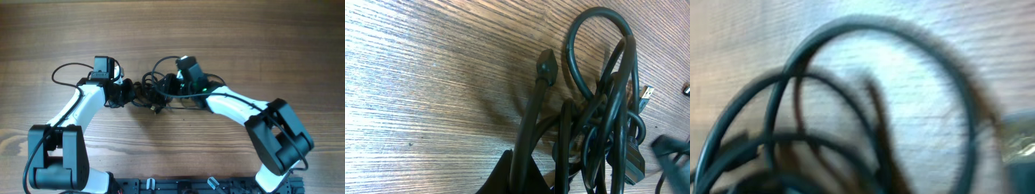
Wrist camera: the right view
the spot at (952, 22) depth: 5.3 in
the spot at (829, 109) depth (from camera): 6.7 in
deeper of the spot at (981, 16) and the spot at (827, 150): the spot at (827, 150)
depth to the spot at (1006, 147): 4.7 in
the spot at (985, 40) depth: 5.0 in
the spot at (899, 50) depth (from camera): 5.8 in
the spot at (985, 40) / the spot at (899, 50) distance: 1.3 in
